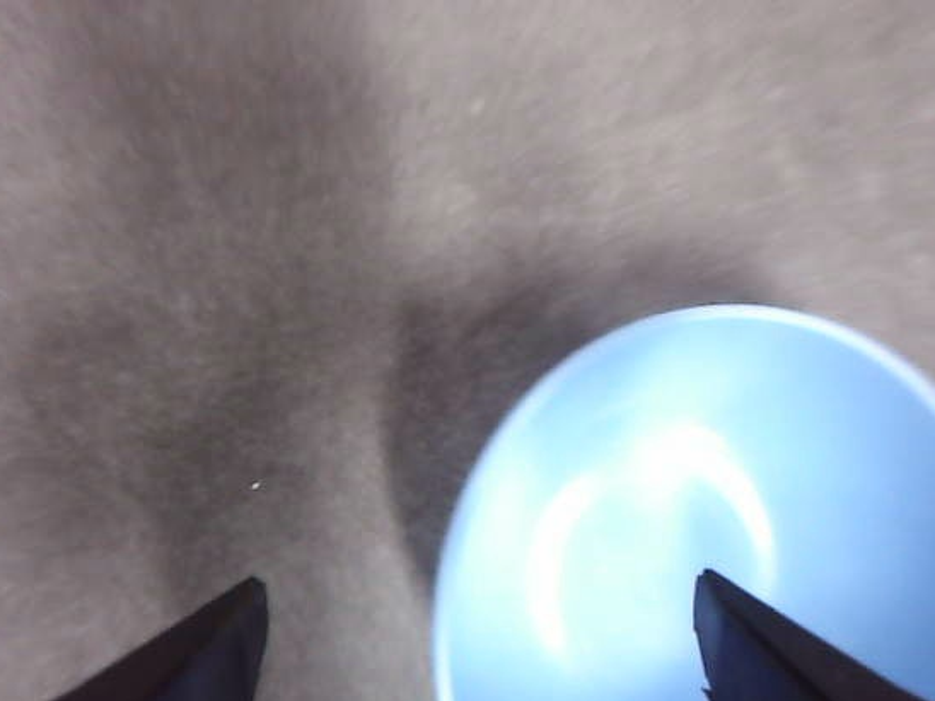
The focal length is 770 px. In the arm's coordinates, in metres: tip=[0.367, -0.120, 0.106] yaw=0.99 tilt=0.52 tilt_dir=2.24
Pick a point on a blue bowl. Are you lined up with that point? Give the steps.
Blue bowl: at (756, 444)
Where the gripper would land: (457, 579)
Gap right in the picture ≈ 0.083 m
Gap up in the picture ≈ 0.030 m
Picture right, in the arm's axes = (cos(yaw), sin(yaw)) = (cos(0.99), sin(0.99)) = (0.549, 0.836)
Picture up, in the arm's axes = (-sin(yaw), cos(yaw)) = (-0.836, 0.549)
Move = gap right * picture right + gap up * picture up = 0.083 * (0.549, 0.836) + 0.030 * (-0.836, 0.549) = (0.020, 0.086) m
Target = tip + move = (0.367, -0.120) + (0.020, 0.086) = (0.387, -0.034) m
Distance to move = sqrt(0.020^2 + 0.086^2) = 0.088 m
Lined up (within 0.02 m)? 0.088 >= 0.02, so no
